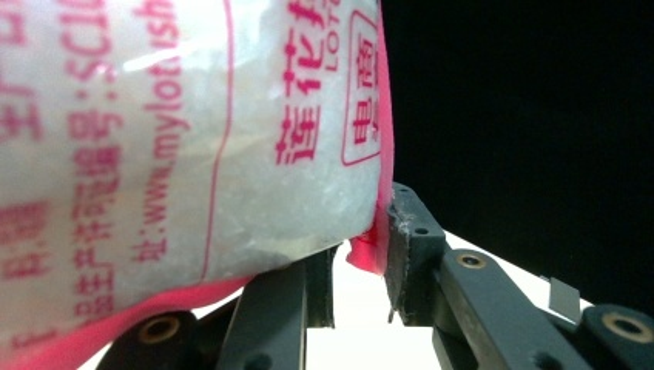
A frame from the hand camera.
farther from camera (the point at column 392, row 278 vs the point at column 515, row 301): the point at column 392, row 278
Distance (the point at column 266, row 252, the point at column 150, row 313): 0.022 meters
the point at column 150, row 313 camera distance: 0.058 meters
